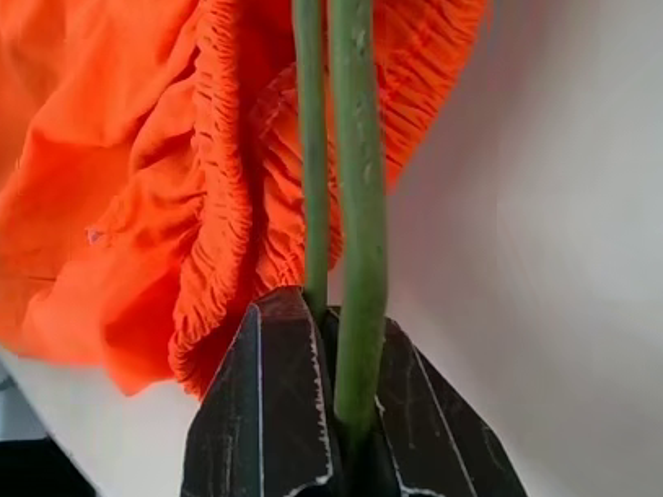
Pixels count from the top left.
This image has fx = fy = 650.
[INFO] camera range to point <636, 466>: 0.100 m
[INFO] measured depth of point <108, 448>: 0.220 m
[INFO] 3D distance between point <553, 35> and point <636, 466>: 0.069 m
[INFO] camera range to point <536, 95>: 0.110 m
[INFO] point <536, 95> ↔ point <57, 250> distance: 0.196 m
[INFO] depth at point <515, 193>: 0.112 m
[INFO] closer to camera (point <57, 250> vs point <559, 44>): point <559, 44>
